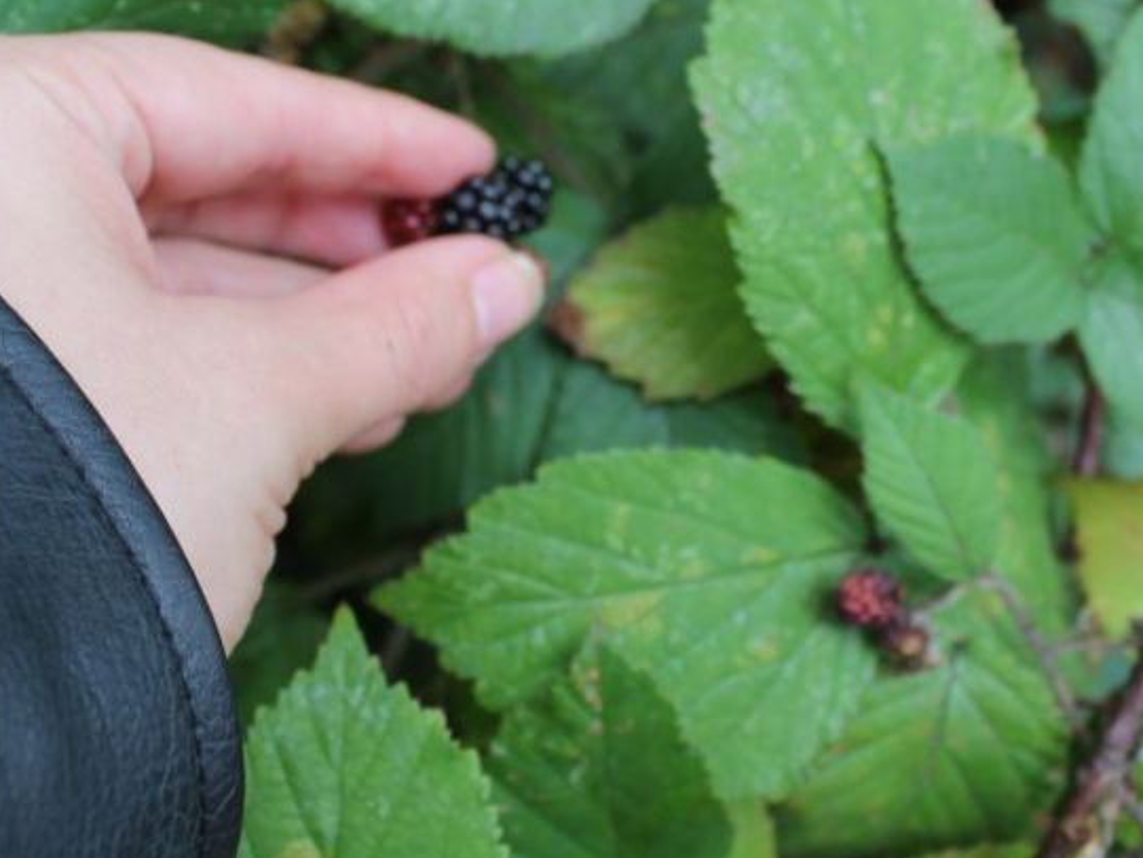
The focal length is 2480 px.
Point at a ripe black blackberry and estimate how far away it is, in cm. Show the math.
Location: (478, 206)
Edge pixels: (383, 227), (554, 189)
Apparent span = √((554 − 383)² + (227 − 189)²) = 175 px
Physical span ≈ 2.3 cm
Distance from the camera = focal length × physical span ÷ apparent span = 2480 × 2.3 ÷ 175 = 32.6 cm
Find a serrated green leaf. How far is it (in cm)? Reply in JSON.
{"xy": [825, 144], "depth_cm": 31.5}
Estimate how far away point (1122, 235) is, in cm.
32.7
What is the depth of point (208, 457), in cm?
27.1
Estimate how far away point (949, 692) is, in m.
0.313
